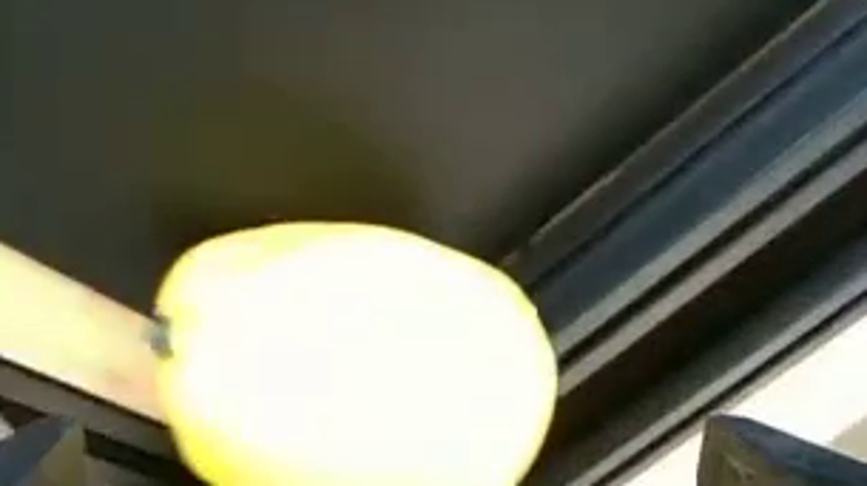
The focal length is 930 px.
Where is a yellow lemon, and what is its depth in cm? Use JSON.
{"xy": [353, 382], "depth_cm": 14.3}
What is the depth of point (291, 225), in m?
0.163
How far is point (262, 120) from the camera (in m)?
0.145
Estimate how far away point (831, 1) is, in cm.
16.4
